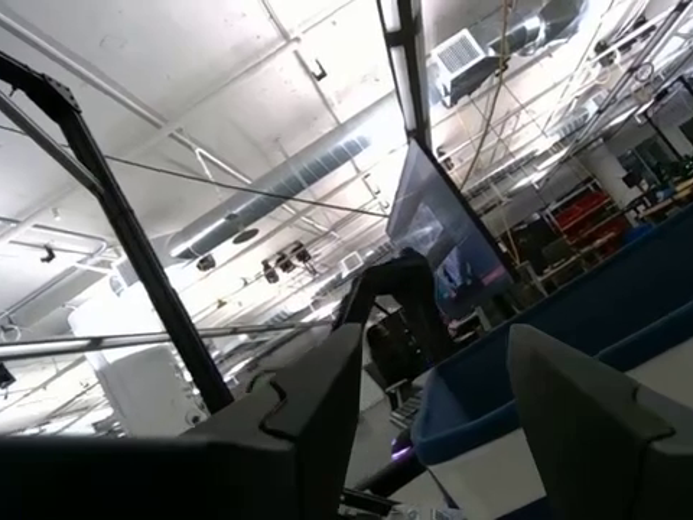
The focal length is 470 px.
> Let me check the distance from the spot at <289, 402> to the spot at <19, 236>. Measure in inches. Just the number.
157.7
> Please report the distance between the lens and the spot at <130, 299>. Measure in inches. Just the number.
160.2
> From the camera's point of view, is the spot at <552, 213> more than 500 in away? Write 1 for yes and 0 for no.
0
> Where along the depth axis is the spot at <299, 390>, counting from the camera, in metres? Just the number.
0.073
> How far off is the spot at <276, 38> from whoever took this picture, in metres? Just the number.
2.924
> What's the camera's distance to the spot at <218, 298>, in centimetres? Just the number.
501.6
